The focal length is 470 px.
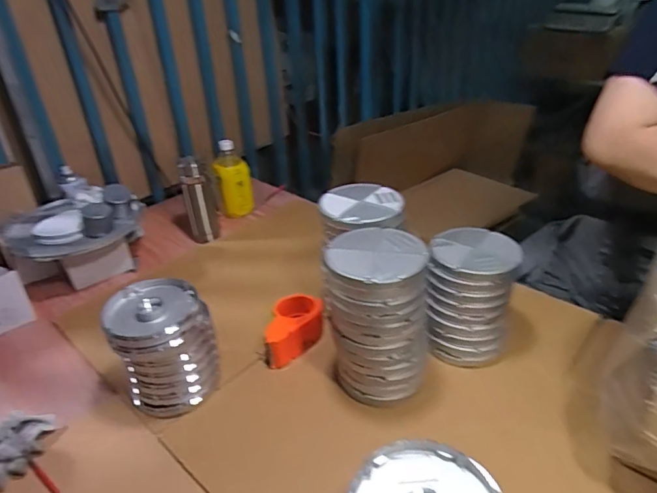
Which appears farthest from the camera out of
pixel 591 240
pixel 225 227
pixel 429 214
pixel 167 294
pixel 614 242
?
pixel 429 214

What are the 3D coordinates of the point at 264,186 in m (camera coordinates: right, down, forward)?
(-0.182, -0.170, 1.346)

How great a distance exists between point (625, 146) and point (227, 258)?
0.76 metres

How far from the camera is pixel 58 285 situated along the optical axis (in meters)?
0.98

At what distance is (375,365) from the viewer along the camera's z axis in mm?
663

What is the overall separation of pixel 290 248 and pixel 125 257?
0.35 metres

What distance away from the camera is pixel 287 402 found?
2.265 ft

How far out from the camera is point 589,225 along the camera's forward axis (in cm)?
89.5

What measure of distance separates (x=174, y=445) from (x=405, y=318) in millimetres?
369

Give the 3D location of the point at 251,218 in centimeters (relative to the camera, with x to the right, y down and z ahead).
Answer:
(-19.4, -7.2, 119.5)

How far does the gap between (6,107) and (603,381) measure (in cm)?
113.5

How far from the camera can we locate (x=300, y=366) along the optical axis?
0.78m

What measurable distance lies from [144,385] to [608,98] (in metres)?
0.79

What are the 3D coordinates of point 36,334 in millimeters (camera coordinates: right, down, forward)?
(-537, 161, 867)

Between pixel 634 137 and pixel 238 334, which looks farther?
pixel 238 334

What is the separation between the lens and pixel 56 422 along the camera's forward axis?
27.21 inches

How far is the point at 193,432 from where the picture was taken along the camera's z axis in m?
0.67

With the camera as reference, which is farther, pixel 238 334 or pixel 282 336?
pixel 238 334

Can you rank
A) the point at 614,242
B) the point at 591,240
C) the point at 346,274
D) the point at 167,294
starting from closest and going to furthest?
1. the point at 346,274
2. the point at 167,294
3. the point at 614,242
4. the point at 591,240

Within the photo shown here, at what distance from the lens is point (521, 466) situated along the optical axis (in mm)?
616

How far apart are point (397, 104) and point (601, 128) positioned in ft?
4.74

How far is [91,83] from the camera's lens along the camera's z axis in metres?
1.03
